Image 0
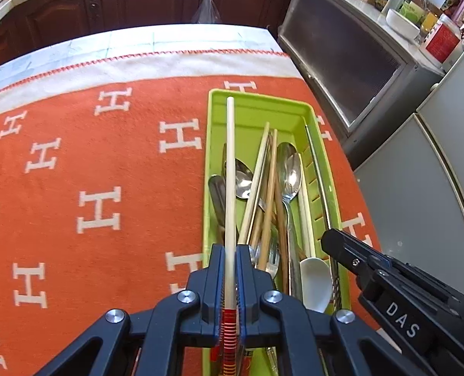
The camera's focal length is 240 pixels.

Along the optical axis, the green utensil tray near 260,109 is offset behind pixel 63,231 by 2.7 inches.
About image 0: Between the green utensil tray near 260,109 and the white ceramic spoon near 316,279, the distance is 7.4 inches.
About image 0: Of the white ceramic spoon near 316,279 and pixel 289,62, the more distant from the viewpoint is pixel 289,62.
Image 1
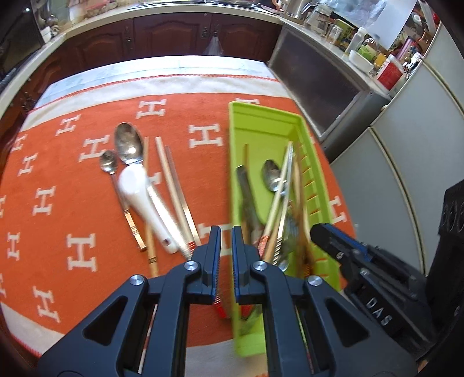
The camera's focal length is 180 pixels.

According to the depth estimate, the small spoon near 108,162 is 7.9 inches from the camera.
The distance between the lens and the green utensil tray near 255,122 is 10.3 inches.
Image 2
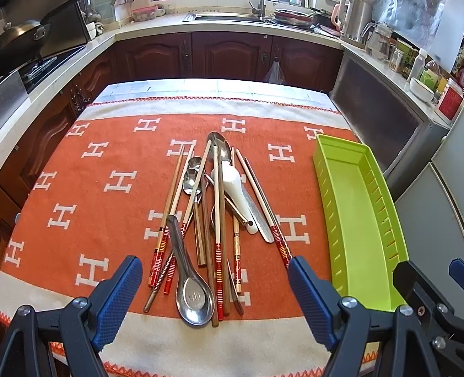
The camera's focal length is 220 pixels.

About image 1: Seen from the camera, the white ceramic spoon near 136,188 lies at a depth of 7.1 inches.
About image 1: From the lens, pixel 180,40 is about 25.4 inches away.
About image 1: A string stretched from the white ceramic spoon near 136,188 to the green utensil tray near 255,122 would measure 7.6 inches.
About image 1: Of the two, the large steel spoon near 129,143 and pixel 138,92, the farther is pixel 138,92.
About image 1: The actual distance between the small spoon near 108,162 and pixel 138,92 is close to 6.5 inches.
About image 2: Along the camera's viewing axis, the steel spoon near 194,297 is 8.8 inches out.
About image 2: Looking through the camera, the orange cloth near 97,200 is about 11.5 inches away.
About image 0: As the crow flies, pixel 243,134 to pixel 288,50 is 31.0 inches.
